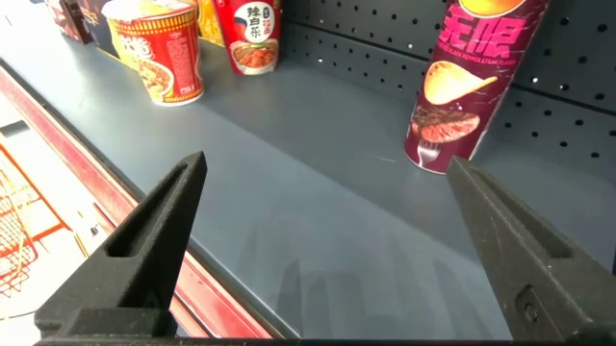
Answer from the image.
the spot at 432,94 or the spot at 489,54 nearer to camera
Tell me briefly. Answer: The spot at 489,54.
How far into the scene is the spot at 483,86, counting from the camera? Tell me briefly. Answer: 9.7 inches or so.
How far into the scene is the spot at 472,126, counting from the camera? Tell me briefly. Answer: Approximately 10.7 inches.
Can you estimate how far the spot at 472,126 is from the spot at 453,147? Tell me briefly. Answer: Straight line: 1.0 inches.
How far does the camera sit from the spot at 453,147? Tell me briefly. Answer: 11.3 inches.
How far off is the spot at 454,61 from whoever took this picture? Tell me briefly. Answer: 9.7 inches or so.
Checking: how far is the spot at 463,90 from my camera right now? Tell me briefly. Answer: Roughly 10.0 inches from the viewpoint.
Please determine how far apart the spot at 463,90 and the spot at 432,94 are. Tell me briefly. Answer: 1.1 inches or so.
